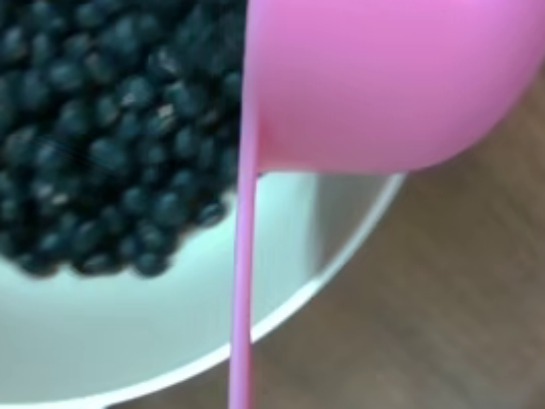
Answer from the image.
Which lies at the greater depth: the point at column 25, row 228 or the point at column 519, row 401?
the point at column 519, row 401
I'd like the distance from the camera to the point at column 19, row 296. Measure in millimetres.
164 millimetres
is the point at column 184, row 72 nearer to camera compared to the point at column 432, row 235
yes
